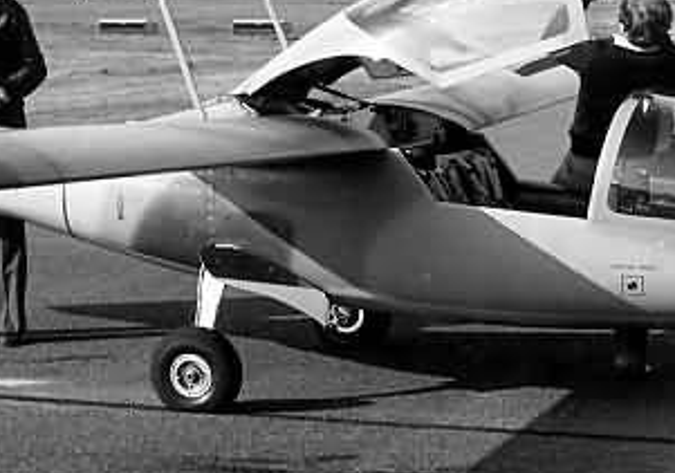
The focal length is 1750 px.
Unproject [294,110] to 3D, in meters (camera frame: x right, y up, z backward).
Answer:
(-0.20, 0.59, -8.25)

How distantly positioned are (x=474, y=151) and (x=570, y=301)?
3.77ft

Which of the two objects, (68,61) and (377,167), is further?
(68,61)

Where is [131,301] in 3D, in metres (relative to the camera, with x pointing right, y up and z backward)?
(-1.21, -0.39, -10.32)

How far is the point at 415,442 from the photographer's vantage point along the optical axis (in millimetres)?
7333

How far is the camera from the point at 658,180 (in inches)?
306

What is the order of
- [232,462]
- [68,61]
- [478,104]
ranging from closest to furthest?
[232,462], [478,104], [68,61]

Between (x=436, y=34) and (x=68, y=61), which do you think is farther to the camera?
(x=68, y=61)

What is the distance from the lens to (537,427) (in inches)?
301

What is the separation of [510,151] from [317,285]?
32.5ft

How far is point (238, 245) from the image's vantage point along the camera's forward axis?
8.08 metres

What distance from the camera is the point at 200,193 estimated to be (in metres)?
8.15

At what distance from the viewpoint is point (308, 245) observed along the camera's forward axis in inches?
314

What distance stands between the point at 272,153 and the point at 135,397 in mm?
1341

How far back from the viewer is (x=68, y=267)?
448 inches

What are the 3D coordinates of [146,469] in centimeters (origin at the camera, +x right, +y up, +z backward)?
(-74, -90, -681)

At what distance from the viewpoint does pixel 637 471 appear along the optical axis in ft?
22.8

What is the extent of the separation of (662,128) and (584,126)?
1.81ft

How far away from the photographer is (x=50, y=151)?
6.86m

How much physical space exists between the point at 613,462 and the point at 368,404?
1316 millimetres

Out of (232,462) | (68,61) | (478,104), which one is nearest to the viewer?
(232,462)

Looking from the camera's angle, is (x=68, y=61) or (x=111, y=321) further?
(x=68, y=61)

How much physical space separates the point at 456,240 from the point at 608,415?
1.01 m
